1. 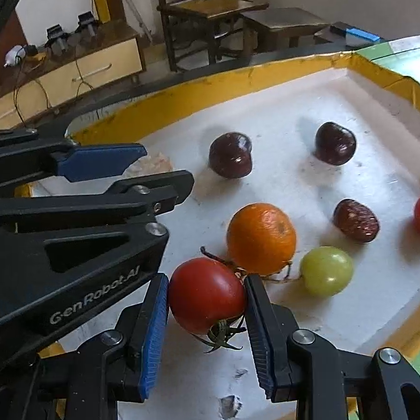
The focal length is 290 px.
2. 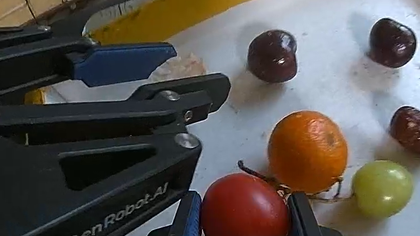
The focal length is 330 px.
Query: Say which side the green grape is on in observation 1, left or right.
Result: right
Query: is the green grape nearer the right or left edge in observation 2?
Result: right
